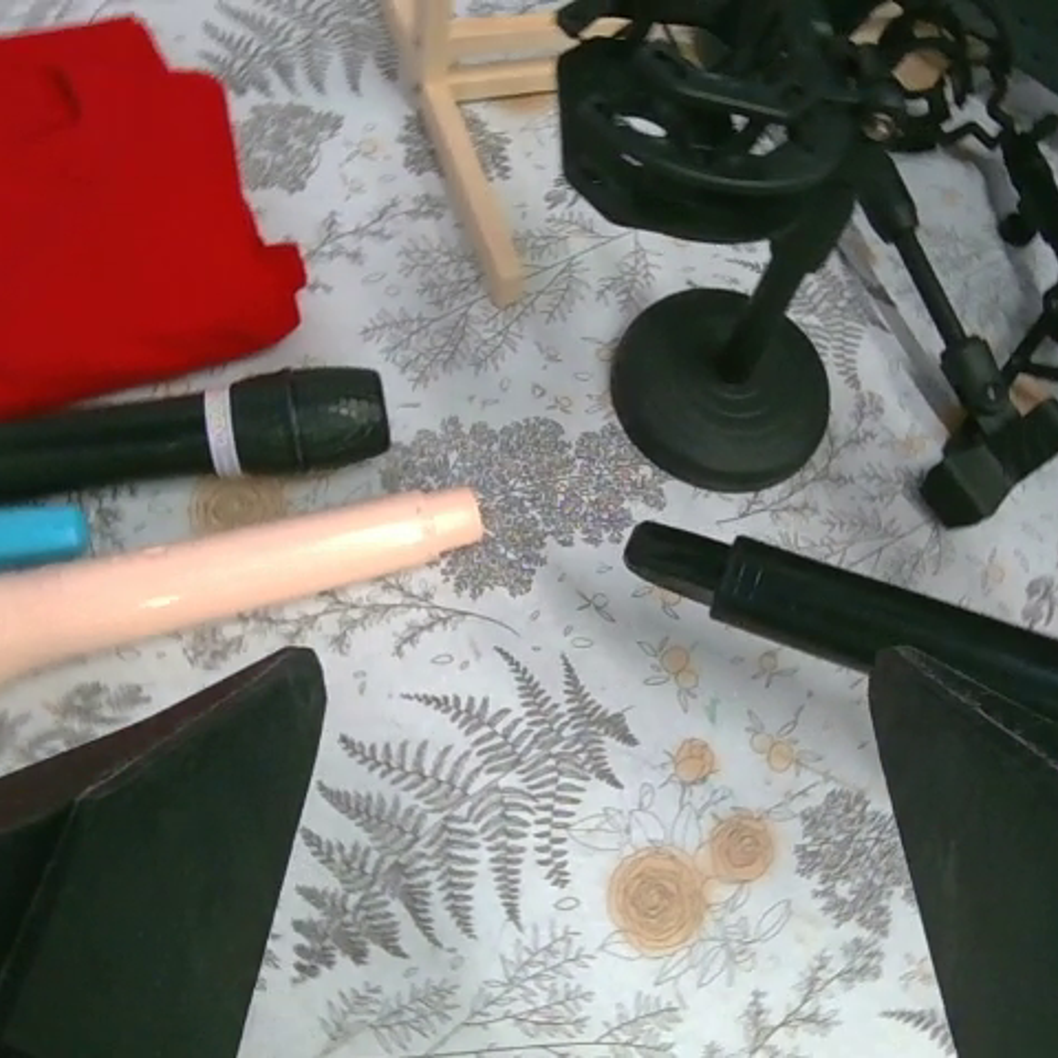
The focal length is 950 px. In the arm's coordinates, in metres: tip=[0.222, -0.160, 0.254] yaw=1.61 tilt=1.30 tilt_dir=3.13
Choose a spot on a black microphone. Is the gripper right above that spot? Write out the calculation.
Black microphone: at (296, 419)
Where the gripper would land: (482, 841)
Gap right in the picture ≈ -0.086 m
Gap up in the picture ≈ 0.153 m
Picture right, in the arm's axes = (cos(yaw), sin(yaw)) = (cos(1.61), sin(1.61)) = (-0.039, 0.999)
Picture up, in the arm's axes = (-sin(yaw), cos(yaw)) = (-0.999, -0.039)
Move = gap right * picture right + gap up * picture up = -0.086 * (-0.039, 0.999) + 0.153 * (-0.999, -0.039) = (-0.149, -0.092) m
Target = tip + move = (0.222, -0.160) + (-0.149, -0.092) = (0.073, -0.252) m
Length of the move = sqrt((-0.149)^2 + (-0.092)^2) = 0.175 m
Lined up (within 0.02 m)? 0.175 >= 0.02, so no
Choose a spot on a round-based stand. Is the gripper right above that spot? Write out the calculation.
Round-based stand: at (730, 435)
Where the gripper would land: (482, 841)
Gap right in the picture ≈ 0.102 m
Gap up in the picture ≈ 0.183 m
Picture right, in the arm's axes = (cos(yaw), sin(yaw)) = (cos(1.61), sin(1.61)) = (-0.039, 0.999)
Picture up, in the arm's axes = (-sin(yaw), cos(yaw)) = (-0.999, -0.039)
Move = gap right * picture right + gap up * picture up = 0.102 * (-0.039, 0.999) + 0.183 * (-0.999, -0.039) = (-0.187, 0.095) m
Target = tip + move = (0.222, -0.160) + (-0.187, 0.095) = (0.035, -0.065) m
Length of the move = sqrt((-0.187)^2 + 0.095^2) = 0.210 m
Lined up (within 0.02 m)? 0.210 >= 0.02, so no
